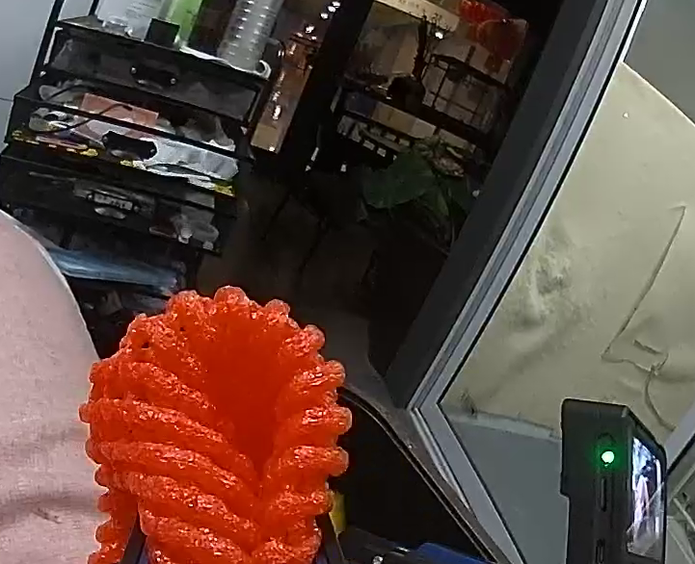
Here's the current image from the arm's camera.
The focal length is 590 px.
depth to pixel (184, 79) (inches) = 33.1
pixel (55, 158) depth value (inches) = 27.4
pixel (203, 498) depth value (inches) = 3.7
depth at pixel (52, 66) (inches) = 29.8
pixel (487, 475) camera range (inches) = 64.6
